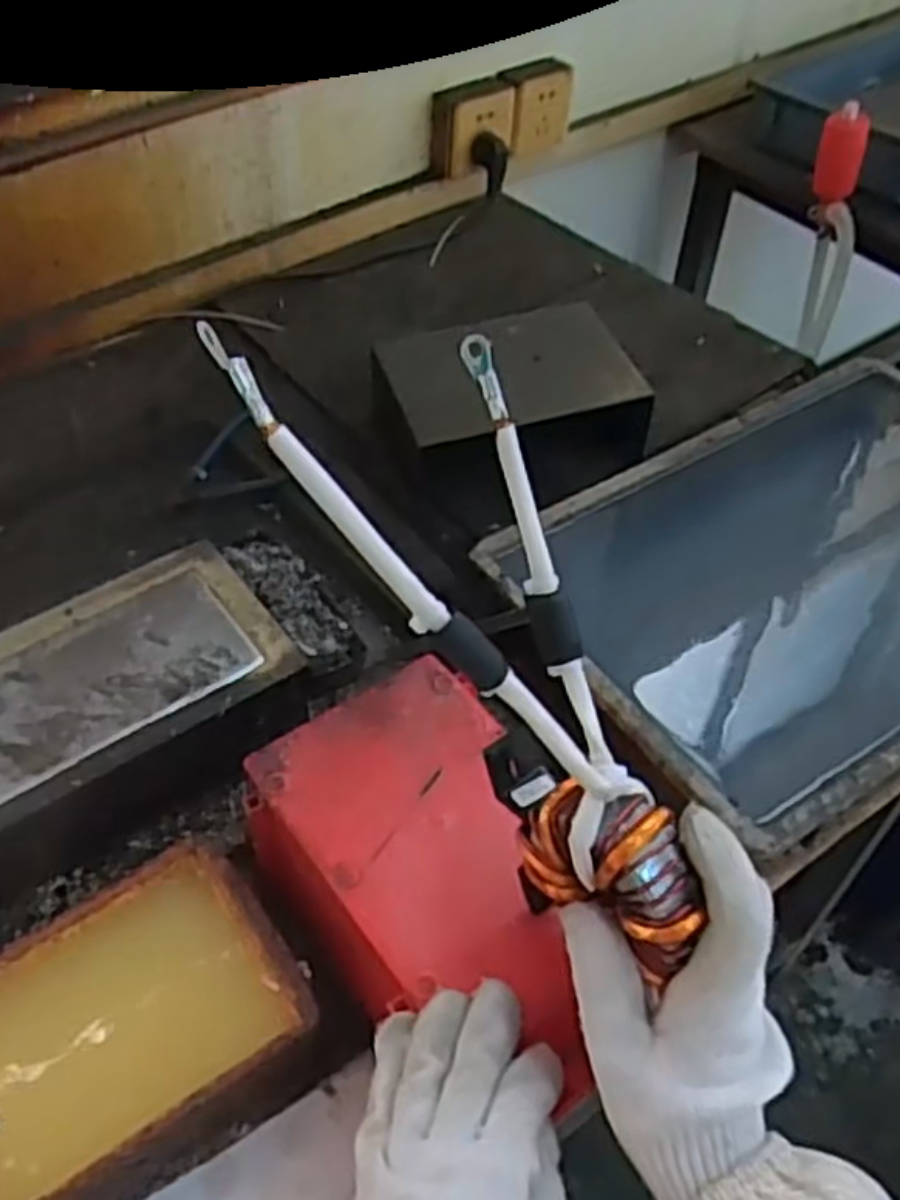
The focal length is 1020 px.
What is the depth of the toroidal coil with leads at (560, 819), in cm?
40.9
